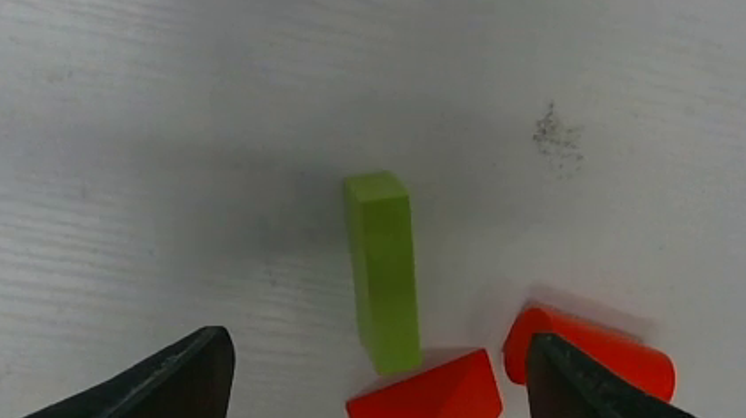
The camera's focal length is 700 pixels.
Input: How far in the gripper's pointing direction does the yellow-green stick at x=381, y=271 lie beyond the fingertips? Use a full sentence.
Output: In the pointing direction, the distance still to close between the jaws and the yellow-green stick at x=381, y=271 is 0.03 m.
